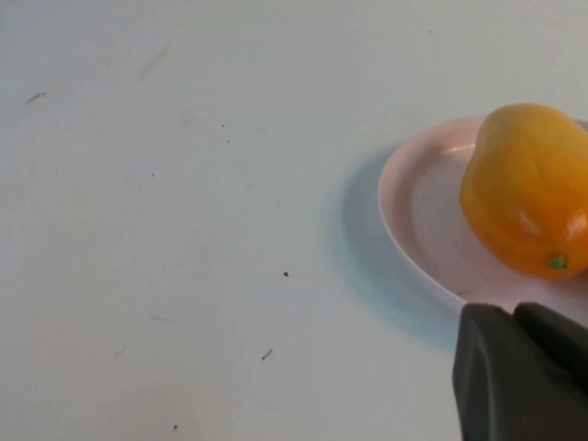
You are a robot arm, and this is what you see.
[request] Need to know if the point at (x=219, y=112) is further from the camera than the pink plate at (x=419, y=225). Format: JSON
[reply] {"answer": true}
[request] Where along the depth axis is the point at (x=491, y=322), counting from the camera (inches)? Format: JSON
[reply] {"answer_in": 4.0}
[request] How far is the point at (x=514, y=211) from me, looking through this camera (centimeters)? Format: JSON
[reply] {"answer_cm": 25.7}
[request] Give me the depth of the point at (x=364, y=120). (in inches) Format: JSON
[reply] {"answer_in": 16.1}
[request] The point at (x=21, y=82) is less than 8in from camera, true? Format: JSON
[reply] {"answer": false}
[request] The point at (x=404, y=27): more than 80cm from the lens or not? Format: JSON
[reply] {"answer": false}
